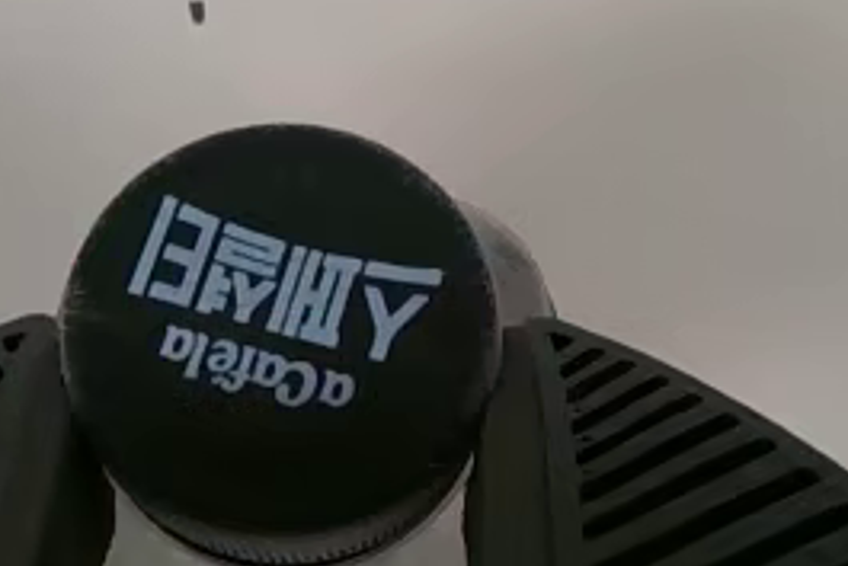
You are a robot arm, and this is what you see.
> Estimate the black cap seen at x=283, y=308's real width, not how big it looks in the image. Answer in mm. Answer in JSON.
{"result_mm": 39}
